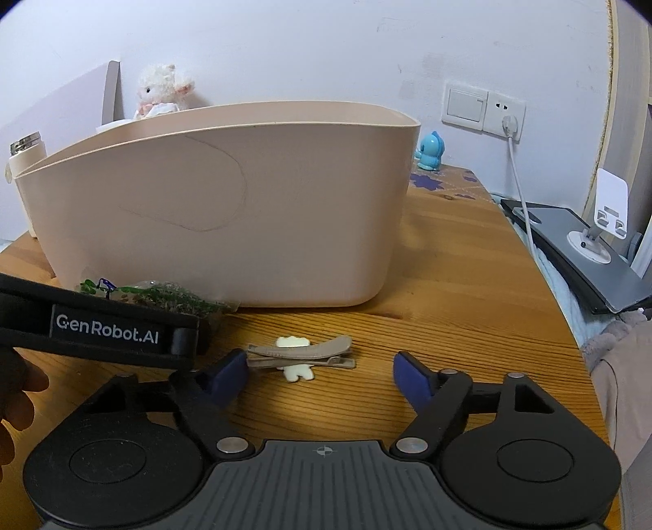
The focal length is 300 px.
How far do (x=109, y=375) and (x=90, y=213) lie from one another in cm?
9.6

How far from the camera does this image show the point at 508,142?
478mm

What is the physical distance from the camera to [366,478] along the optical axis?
0.158 feet

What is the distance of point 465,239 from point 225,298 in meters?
0.24

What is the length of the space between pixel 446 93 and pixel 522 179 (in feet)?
0.79

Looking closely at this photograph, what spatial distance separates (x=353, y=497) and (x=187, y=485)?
3.0 centimetres

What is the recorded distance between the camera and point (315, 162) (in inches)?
4.99

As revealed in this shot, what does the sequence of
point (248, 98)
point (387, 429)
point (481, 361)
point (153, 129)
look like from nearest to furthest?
point (387, 429), point (481, 361), point (153, 129), point (248, 98)

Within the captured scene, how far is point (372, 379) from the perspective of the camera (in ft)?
0.51

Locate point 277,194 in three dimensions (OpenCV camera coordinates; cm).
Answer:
(-2.1, -4.3, 13.6)

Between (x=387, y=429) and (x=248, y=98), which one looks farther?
(x=248, y=98)

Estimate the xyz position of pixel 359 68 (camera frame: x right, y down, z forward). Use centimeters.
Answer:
(6.8, -41.4, 47.0)

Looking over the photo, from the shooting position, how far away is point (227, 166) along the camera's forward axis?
124 millimetres

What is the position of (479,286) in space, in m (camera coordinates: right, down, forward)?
(0.126, 0.000, 0.224)

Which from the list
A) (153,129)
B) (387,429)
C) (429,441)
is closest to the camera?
(429,441)

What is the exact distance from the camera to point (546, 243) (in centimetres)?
39.0

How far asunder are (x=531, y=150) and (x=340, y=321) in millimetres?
590

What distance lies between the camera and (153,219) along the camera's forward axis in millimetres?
139

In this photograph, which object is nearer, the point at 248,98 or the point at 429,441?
the point at 429,441

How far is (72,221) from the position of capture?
0.443ft

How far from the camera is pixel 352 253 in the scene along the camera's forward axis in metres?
0.16

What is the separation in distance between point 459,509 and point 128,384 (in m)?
0.09

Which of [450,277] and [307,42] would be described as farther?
[307,42]
